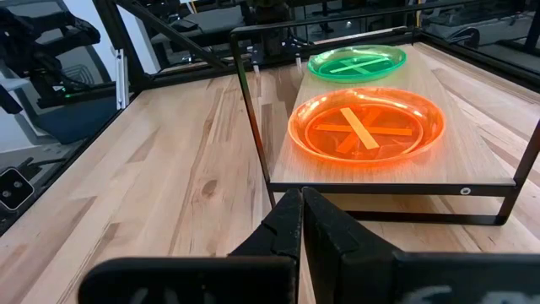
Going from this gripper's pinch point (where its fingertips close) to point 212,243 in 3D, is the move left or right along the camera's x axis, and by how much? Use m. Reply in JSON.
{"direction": "left", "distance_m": 0.074}

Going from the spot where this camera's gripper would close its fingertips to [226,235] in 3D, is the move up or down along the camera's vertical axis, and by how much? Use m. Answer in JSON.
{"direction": "down", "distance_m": 0.065}

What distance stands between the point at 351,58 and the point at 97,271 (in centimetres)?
49.0

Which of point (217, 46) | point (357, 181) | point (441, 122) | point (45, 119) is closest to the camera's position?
point (357, 181)

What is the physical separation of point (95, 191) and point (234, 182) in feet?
0.661

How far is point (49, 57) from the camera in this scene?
0.706 metres

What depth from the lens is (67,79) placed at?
754 millimetres

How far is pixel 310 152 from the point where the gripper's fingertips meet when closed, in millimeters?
149

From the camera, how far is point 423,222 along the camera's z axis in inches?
9.89

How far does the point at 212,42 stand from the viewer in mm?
1015

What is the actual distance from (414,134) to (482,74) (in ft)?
1.139

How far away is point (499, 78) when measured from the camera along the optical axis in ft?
1.506

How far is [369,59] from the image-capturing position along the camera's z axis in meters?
0.449

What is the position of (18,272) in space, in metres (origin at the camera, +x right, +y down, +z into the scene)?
(-0.265, 0.123, 0.279)

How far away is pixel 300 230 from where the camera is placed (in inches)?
2.83

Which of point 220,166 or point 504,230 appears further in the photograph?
point 220,166

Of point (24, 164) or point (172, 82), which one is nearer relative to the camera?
point (24, 164)

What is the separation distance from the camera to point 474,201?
0.261 metres

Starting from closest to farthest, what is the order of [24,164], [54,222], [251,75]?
[54,222], [24,164], [251,75]

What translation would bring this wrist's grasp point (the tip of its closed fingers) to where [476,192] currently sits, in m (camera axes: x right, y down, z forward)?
(0.138, 0.012, 0.092)

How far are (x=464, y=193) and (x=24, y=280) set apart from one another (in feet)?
1.337

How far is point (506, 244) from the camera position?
221 millimetres

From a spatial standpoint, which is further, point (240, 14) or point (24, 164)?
point (240, 14)

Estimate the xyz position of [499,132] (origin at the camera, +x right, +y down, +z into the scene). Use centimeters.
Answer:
(28.3, -2.5, 34.2)

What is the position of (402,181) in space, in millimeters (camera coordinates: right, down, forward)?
(97, 22, 210)

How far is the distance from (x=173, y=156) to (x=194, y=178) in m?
0.080

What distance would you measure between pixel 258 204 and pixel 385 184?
0.144m
